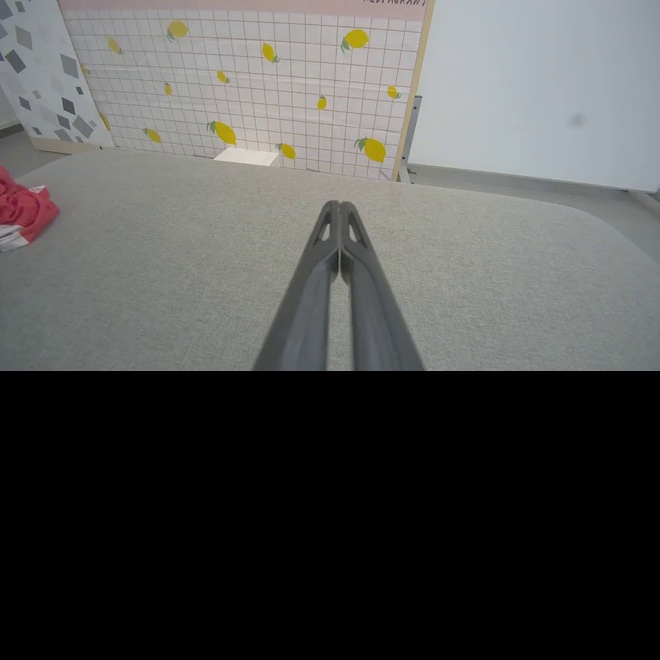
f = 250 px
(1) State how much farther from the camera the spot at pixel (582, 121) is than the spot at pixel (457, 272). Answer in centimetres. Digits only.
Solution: 52.8
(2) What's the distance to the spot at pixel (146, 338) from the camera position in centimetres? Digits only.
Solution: 20.0
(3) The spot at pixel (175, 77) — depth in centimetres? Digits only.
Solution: 83.8
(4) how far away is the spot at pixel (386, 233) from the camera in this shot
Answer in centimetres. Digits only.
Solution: 32.0
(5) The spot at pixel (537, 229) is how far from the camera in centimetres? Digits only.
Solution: 34.9
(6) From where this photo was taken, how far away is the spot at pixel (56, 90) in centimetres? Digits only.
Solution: 93.3
